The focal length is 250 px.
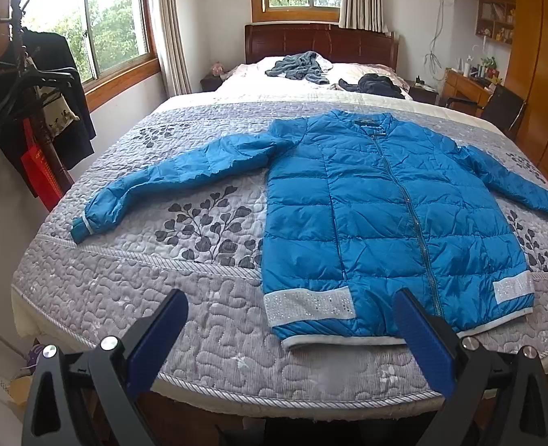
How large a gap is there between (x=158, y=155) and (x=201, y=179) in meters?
0.229

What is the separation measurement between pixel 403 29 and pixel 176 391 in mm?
3494

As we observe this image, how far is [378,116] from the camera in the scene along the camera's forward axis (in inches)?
24.30

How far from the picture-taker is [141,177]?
0.443 metres

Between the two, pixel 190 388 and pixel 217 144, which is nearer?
pixel 190 388

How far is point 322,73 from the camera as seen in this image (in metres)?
2.127

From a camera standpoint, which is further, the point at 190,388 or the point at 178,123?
the point at 178,123

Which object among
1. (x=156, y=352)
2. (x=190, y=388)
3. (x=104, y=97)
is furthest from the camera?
(x=104, y=97)

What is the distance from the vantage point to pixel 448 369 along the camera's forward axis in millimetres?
56

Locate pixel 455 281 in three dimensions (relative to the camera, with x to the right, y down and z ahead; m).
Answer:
(0.196, 0.064, 0.213)

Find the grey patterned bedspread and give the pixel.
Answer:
(192, 314)

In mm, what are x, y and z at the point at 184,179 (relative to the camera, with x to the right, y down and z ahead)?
(-164, -79, 432)

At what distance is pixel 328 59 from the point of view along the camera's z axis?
7.990ft

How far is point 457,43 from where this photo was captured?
6.139 feet

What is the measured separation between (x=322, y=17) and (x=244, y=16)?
94.7cm

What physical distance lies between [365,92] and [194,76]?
7.499 ft

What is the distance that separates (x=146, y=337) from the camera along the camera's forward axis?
7.7cm

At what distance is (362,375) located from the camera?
22.6cm

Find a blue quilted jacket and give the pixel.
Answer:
(374,216)
